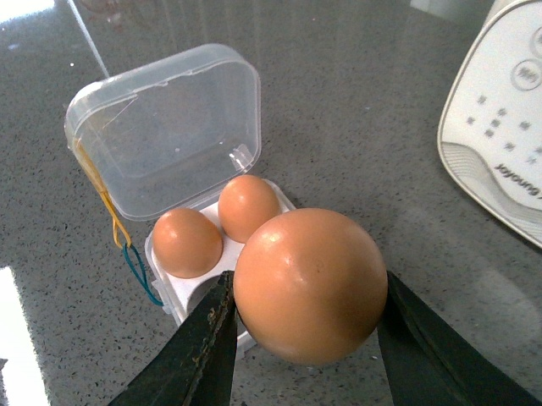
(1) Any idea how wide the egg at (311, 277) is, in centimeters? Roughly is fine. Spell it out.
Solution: Four centimetres
